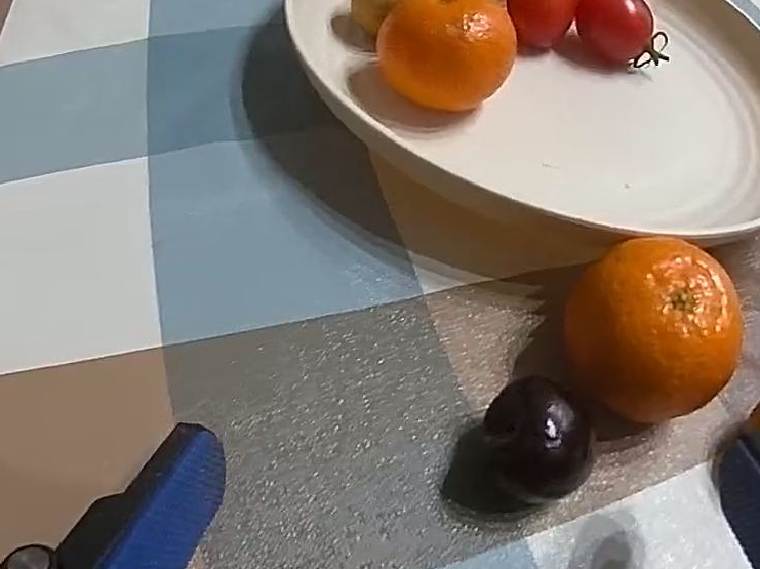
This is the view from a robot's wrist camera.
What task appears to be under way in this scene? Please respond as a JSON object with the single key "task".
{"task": "picking up fruit and placing it on the plate"}
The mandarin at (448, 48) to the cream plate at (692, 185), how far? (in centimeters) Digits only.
9.3
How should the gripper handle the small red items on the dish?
Gently, with a light grip to avoid crushing.
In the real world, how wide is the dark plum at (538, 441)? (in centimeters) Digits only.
2.1
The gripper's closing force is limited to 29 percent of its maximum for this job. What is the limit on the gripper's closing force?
29 percent of maximum.
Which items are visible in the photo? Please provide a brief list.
Plate, orange citrus fruits, small red tomatoes, dark purple fruit, checked tablecloth, blue gripper fingers.
